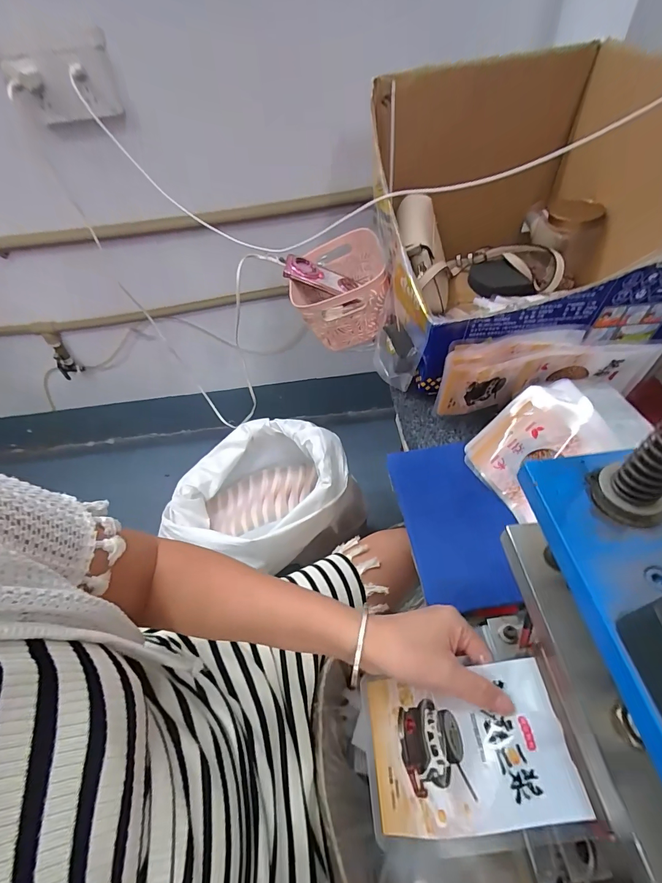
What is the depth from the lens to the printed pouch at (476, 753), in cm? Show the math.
Edge pixels: (376, 803), (579, 773)
Physical size across the view ≈ 15.3 cm
Apparent size = sqrt((579 - 376)^2 + (803 - 773)^2) = 205 px
Focal length ≈ 370 px
Distance from the camera = focal length * physical size / apparent size = 370 * 15.3 / 205 = 27.6 cm
